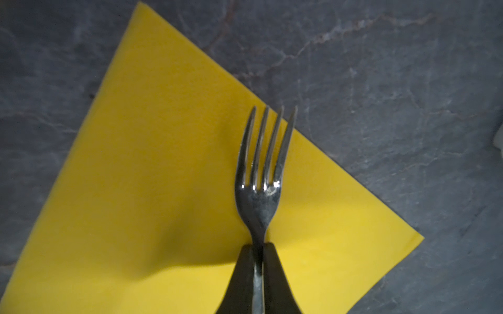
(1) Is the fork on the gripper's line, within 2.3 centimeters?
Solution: no
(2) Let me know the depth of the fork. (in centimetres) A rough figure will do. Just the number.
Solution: 8
